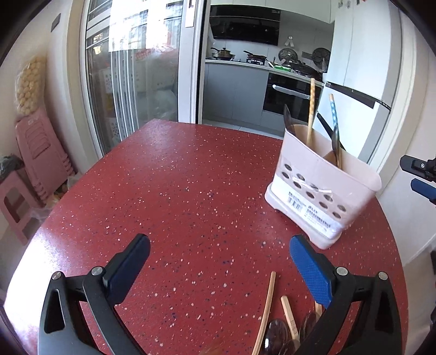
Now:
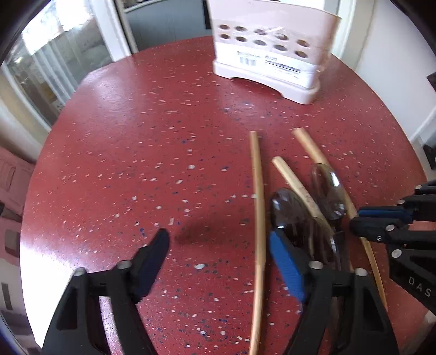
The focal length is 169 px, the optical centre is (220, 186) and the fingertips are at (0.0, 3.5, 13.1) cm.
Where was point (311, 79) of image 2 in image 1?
[335, 234]
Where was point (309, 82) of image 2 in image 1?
[333, 235]
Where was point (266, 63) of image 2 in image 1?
[307, 212]
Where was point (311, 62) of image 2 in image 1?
[341, 223]
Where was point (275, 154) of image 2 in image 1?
[284, 293]
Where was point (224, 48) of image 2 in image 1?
[281, 183]
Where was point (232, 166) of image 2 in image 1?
[252, 295]
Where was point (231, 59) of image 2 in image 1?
[282, 195]
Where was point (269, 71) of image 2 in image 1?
[307, 218]
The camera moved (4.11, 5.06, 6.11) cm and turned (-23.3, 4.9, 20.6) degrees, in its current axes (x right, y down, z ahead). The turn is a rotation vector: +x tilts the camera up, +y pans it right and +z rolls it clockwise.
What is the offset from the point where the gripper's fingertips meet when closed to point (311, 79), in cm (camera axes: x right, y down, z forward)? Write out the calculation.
Same point in image 1: (335, 234)
Lens distortion: too large to triangulate
Estimated depth ~ 14.3 cm
Right of the camera ~ 10.4 cm
Down from the camera ~ -12.3 cm
From the fingertips = (right, down, depth) - fingertips = (10.4, -12.3, 14.3) - (0.0, 3.5, 13.1) = (10.4, -15.8, 1.2) cm
Would closing now pinch that exact spot? no
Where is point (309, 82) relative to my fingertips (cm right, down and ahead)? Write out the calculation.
Same point in image 1: (333, 235)
Lens distortion: too large to triangulate
Estimated depth ~ 14.8 cm
Right of the camera ~ 10.3 cm
Down from the camera ~ -12.1 cm
From the fingertips = (right, down, depth) - fingertips = (10.3, -12.1, 14.8) - (0.0, 3.5, 13.1) = (10.3, -15.6, 1.7) cm
Would closing now pinch that exact spot? no
